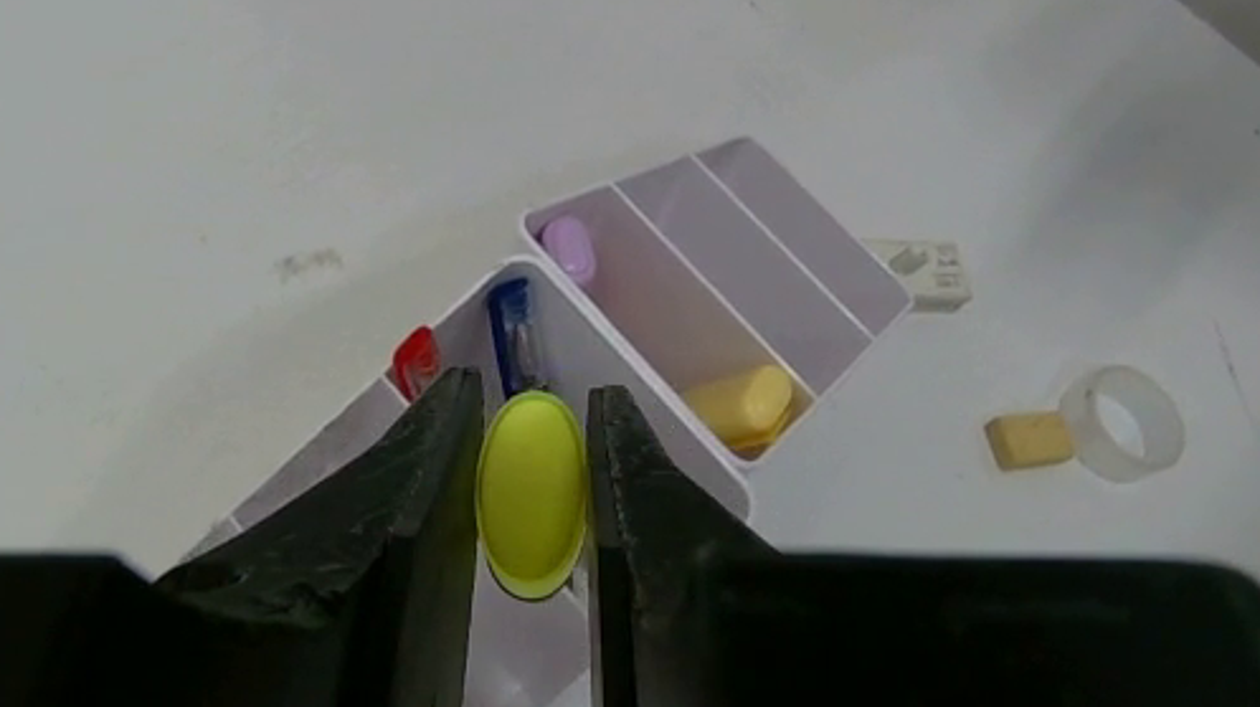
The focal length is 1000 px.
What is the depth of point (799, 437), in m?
0.420
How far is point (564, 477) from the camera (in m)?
0.103
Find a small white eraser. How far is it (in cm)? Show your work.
Pixel: (931, 269)
Edges: (917, 310), (920, 242)
Size in the image = sqrt((920 - 917)^2 + (310 - 242)^2) = 68 px
True size ≈ 3.3 cm
Depth = focal length * true size / size in the image = 1000 * 3.3 / 68 = 48.5 cm
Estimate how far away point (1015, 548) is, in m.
0.420
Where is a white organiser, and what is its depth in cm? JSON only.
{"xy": [756, 269], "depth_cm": 35.8}
